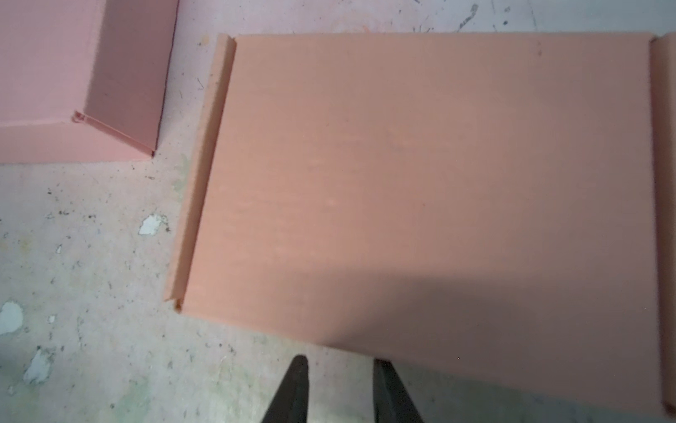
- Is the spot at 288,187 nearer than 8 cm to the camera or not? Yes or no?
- no
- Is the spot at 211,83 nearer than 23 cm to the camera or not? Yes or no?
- yes
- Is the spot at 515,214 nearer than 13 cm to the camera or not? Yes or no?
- yes
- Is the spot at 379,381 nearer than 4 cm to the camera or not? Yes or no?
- no
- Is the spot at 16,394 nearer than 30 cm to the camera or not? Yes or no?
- yes
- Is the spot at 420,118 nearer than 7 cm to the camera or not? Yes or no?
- no
